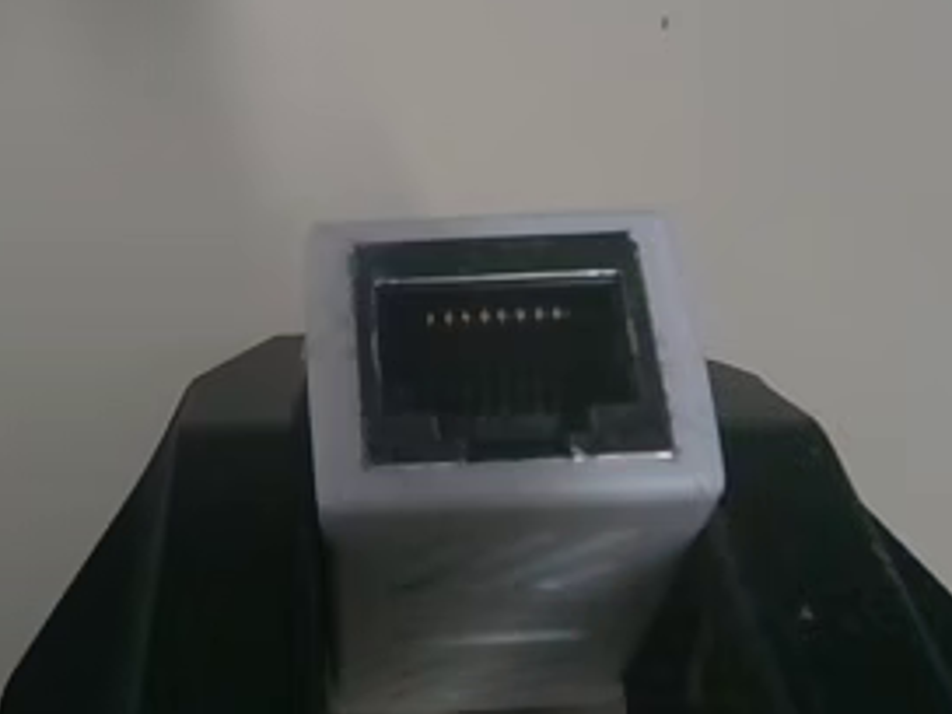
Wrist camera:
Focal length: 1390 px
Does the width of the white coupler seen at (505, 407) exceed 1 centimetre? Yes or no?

Yes

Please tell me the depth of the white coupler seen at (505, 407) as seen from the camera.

2.8 inches

